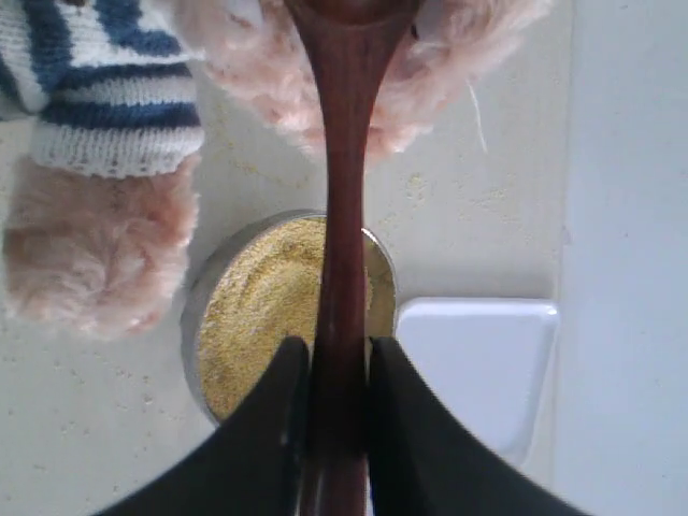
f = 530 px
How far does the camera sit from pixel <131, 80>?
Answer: about 0.145 metres
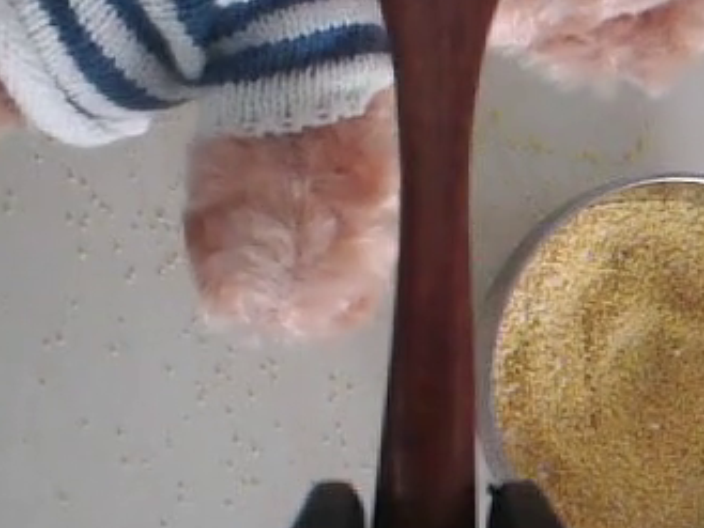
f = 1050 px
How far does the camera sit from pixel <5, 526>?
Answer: about 0.356 metres
